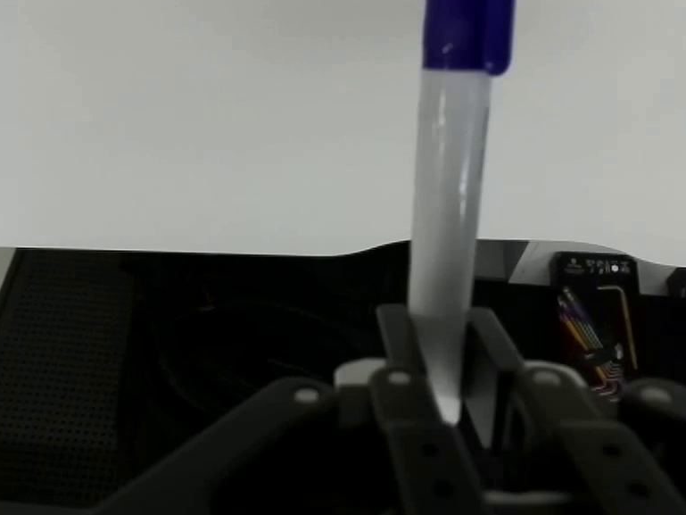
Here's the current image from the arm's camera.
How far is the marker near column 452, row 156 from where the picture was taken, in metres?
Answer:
0.145
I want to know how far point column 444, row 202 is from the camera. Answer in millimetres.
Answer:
149
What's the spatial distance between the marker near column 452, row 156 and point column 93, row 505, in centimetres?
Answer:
69.9
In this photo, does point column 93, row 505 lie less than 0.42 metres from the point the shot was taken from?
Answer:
Nope.
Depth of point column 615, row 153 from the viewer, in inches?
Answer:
16.4
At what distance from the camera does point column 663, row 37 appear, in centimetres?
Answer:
34.4
